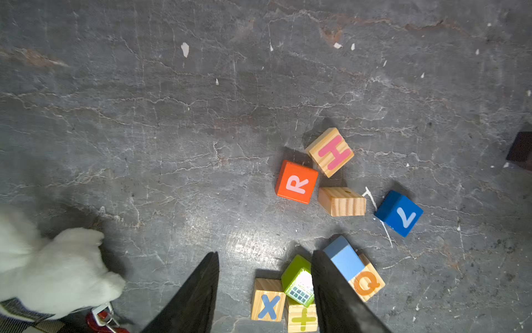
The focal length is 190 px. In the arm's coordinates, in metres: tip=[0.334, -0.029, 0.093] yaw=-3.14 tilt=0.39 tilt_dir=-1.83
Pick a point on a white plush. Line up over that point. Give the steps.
White plush: pixel (56, 274)
Where the gripper would land: (256, 207)
Gap right in the image: about -0.143 m
Gap up in the image: about -0.029 m
Image right, in the arm's axes = (cos(yaw), sin(yaw)) = (cos(-3.14), sin(-3.14)) = (-1.000, -0.002)
Image up, in the arm's axes = (-sin(yaw), cos(yaw)) = (0.002, -1.000)
Move = gap right * image right + gap up * image up = -0.143 * (-1.000, -0.002) + (-0.029) * (0.002, -1.000) = (0.143, 0.029) m
Goal = tip + move = (0.334, -0.029) + (0.143, 0.029) = (0.477, 0.000) m
Distance to move = sqrt(0.143^2 + 0.029^2) = 0.146 m
Lined up before the move (within 0.02 m)? 0.146 >= 0.02, so no
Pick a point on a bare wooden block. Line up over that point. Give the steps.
Bare wooden block: pixel (342, 202)
Where the gripper would land: (256, 207)
Gap right in the image: about 0.068 m
Gap up in the image: about 0.013 m
Image right, in the arm's axes = (cos(yaw), sin(yaw)) = (cos(-3.14), sin(-3.14)) = (-1.000, -0.002)
Image up, in the arm's axes = (-sin(yaw), cos(yaw)) = (0.002, -1.000)
Move = gap right * image right + gap up * image up = 0.068 * (-1.000, -0.002) + 0.013 * (0.002, -1.000) = (-0.068, -0.013) m
Goal = tip + move = (0.334, -0.029) + (-0.068, -0.013) = (0.266, -0.042) m
Distance to move = sqrt((-0.068)^2 + (-0.013)^2) = 0.069 m
Lined up before the move (within 0.02 m)? 0.069 >= 0.02, so no
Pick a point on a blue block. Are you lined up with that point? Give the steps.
Blue block: pixel (399, 213)
Where the gripper would land: (256, 207)
Gap right in the image: about 0.133 m
Gap up in the image: about -0.004 m
Image right, in the arm's axes = (cos(yaw), sin(yaw)) = (cos(-3.14), sin(-3.14)) = (-1.000, -0.002)
Image up, in the arm's axes = (-sin(yaw), cos(yaw)) = (0.002, -1.000)
Move = gap right * image right + gap up * image up = 0.133 * (-1.000, -0.002) + (-0.004) * (0.002, -1.000) = (-0.133, 0.004) m
Goal = tip + move = (0.334, -0.029) + (-0.133, 0.004) = (0.201, -0.025) m
Distance to move = sqrt((-0.133)^2 + 0.004^2) = 0.133 m
Lined up (within 0.02 m)? 0.133 >= 0.02, so no
